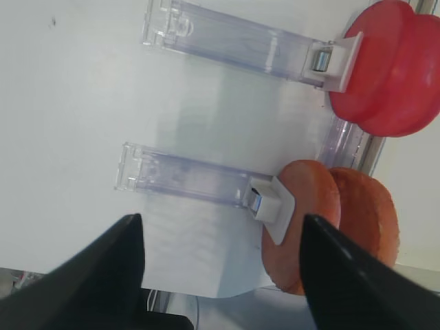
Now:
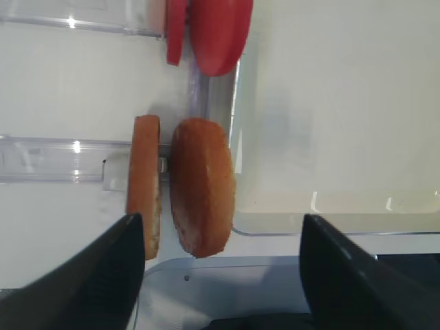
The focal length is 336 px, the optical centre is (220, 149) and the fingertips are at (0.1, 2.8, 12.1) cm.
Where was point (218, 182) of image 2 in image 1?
[387, 240]
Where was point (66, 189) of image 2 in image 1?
[204, 207]
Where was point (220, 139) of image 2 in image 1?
[388, 199]
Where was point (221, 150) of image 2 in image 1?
[390, 210]
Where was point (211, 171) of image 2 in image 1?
[383, 229]
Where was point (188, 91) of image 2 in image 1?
[328, 136]
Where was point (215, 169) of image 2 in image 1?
[385, 227]
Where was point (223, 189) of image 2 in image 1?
[391, 246]
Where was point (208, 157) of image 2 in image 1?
[380, 214]
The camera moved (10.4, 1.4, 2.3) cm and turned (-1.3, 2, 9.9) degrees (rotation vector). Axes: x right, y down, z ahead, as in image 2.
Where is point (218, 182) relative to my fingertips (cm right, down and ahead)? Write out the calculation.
Match in image 1: (387, 240)
Lens distortion: small
With the camera's turn undone = (387, 240) rotated by (1.3, -2, -9.9) degrees = (384, 202)
Parallax in x = 384 - 218 = 166 px
Pixels from centre = 384 - 220 = 164 px
Depth = (focal length * move right - pixels from centre * move ahead) / parallax = (336 * 10.4 - 164 * 2.3) / 166 = (3494.4 - 377.2) / 166 = 3117.2 / 166 = 18.8 cm
Right of the camera = (x - centre x) * depth / focal length = (218 - 220) * 18.8 / 336 = -0.1 cm
Down from the camera = (y - centre y) * depth / focal length = (182 - 149) * 18.8 / 336 = 1.8 cm
From the fingertips = (right, down, depth) - fingertips = (-0.1, 1.8, 18.8) - (0.1, 2.8, 12.1) = (-0.2, -1.0, 6.7) cm
Between the fingers? no
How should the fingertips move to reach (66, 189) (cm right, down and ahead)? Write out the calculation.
Match in image 1: (204, 207)
Lens distortion: small
With the camera's turn undone = (204, 207) rotated by (1.3, -2, -9.9) degrees = (202, 202)
Parallax in x = 202 - 66 = 136 px
Pixels from centre = 202 - 220 = -18 px
Depth = (focal length * move right - pixels from centre * move ahead) / parallax = (336 * 10.4 - (-18) * 2.3) / 136 = (3494.4 - (-41.4)) / 136 = 3535.8 / 136 = 26.0 cm
Right of the camera: about -11.8 cm
Down from the camera: about 3.0 cm
From the fingertips = (right, down, depth) - fingertips = (-11.8, 3.0, 26.0) - (0.1, 2.8, 12.1) = (-11.9, 0.2, 13.9) cm
Between the fingers? no
